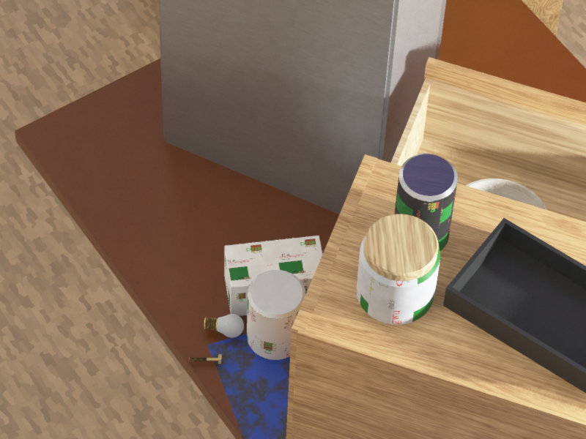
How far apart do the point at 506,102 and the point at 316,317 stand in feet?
1.394

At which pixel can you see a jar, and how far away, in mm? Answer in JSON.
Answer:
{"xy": [398, 269], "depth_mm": 2347}

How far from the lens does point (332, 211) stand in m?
2.932

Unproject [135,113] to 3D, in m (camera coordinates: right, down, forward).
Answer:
(-0.222, -0.149, 3.018)

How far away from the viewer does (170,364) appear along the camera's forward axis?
386.2cm

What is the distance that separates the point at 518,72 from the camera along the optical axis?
10.100ft

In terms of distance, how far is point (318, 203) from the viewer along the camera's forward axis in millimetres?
2934

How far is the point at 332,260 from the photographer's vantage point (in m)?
2.475

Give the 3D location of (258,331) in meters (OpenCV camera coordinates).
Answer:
(-0.045, 0.143, 2.747)

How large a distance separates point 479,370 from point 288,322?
0.389 metres

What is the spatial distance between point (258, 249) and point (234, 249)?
32mm

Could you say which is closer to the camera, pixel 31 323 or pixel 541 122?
pixel 541 122

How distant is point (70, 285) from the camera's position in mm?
3951

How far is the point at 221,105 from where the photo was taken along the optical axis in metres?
2.859

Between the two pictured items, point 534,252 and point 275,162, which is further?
point 275,162

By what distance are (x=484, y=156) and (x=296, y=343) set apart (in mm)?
457

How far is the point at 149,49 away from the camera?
427.1 centimetres

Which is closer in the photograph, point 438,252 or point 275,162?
point 438,252
